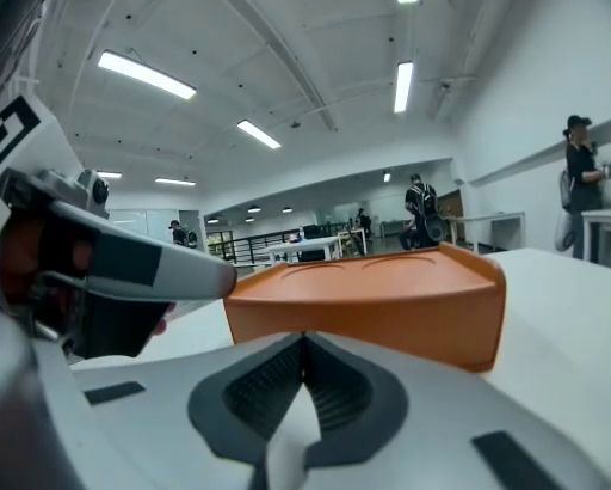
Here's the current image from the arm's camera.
Need to know how much deeper the point at [388, 202] is than the point at [205, 86]. Use meters. -> The depth offset of the point at [388, 202] relative to the point at [205, 86] is 3.10 m.
How far is it from the point at [388, 202] over to the point at [259, 221]? Use meters. -> Measured in 3D, the distance from the point at [388, 202] to the point at [259, 221] is 4.31 m.
Need depth of the point at [260, 145] from the camera. Use meters. -> From the lens, the point at [260, 145] is about 4.61 m away.
